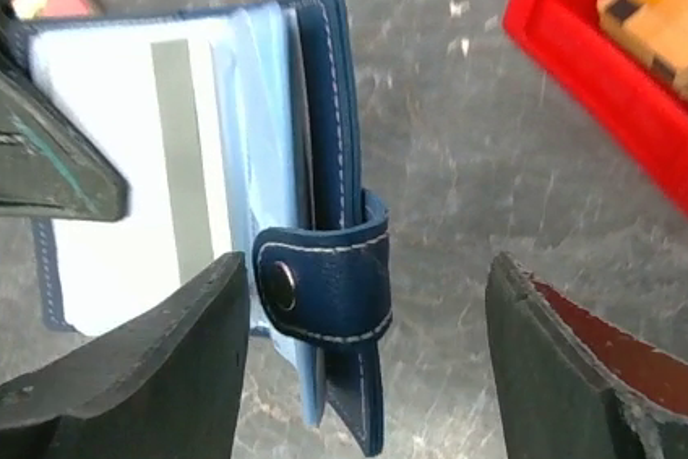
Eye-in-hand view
Exercise: find the lateral displacement from the fingertips to the wallet at pixel (318, 265). About 1.0 cm left.
